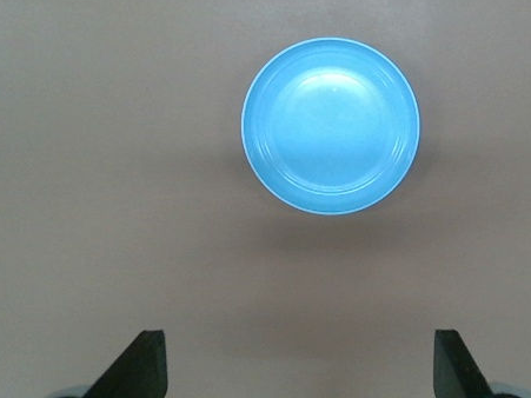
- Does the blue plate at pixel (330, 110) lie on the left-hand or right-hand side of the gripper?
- Right, I think.
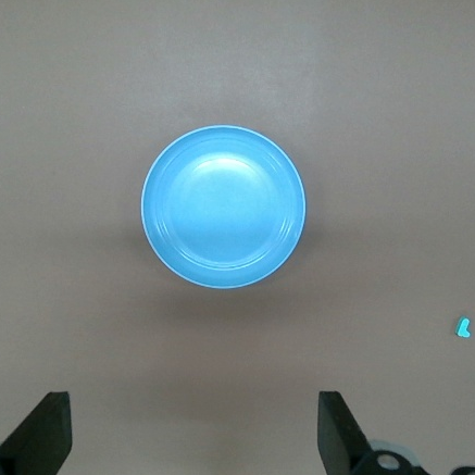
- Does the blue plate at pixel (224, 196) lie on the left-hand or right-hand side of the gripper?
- Right, I think.
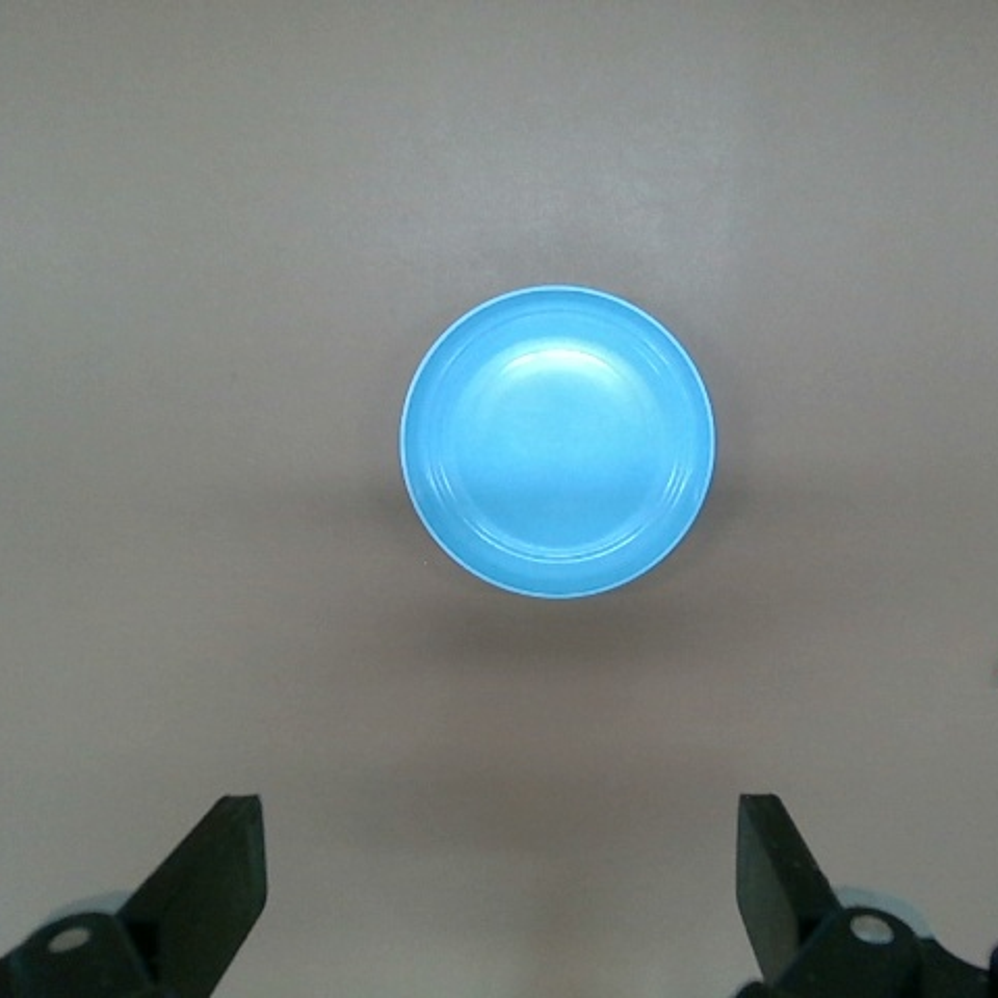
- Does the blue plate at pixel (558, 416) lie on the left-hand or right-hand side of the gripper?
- Right, I think.
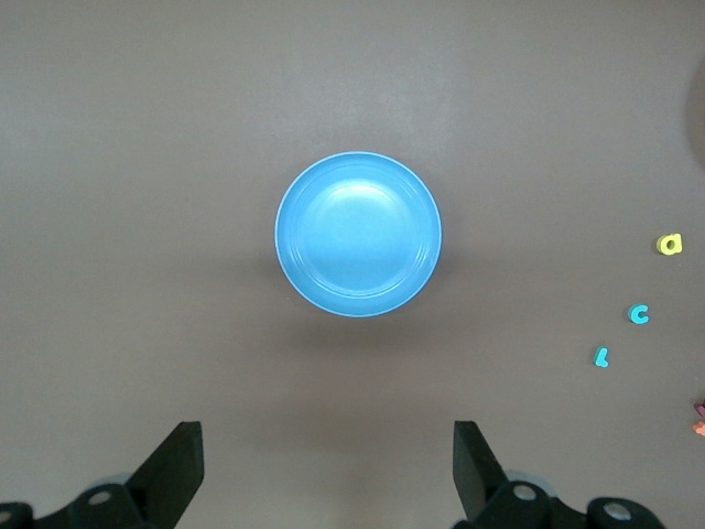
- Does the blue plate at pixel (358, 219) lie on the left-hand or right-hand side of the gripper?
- Right, I think.
